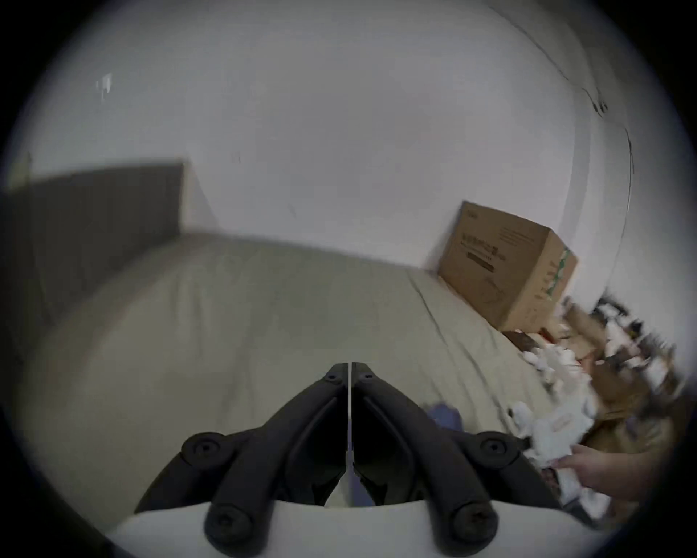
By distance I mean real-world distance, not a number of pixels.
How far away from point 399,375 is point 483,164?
1284 mm

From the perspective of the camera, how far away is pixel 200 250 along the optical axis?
0.657 metres

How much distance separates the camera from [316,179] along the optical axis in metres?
0.890

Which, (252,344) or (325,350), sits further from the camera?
(325,350)

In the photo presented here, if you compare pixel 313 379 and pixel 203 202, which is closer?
pixel 313 379

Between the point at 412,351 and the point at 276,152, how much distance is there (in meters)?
0.963

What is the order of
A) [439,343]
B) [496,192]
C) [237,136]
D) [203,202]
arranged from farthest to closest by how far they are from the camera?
[496,192] → [203,202] → [237,136] → [439,343]

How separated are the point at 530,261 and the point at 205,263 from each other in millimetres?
1228

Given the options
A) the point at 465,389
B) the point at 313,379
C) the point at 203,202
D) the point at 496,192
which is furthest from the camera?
the point at 496,192

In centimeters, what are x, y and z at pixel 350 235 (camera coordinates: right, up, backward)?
(1.1, 23.0, -104.6)

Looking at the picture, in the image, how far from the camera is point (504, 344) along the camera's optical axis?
2.070 ft

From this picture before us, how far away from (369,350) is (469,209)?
1.039 metres

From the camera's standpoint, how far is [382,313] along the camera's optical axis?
2.014ft

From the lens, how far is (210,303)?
0.427 metres

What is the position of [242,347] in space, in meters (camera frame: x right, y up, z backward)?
(-0.204, -0.130, -0.350)

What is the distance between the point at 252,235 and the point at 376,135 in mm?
785

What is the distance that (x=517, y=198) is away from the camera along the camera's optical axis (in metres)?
1.074

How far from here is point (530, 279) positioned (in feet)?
2.069

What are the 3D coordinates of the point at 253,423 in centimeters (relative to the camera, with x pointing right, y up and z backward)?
(-13.6, -20.6, -22.9)

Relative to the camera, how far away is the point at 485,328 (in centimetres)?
71.2

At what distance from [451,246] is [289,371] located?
1150 mm

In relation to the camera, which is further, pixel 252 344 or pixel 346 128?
pixel 346 128

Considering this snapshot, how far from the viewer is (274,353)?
1.196 ft
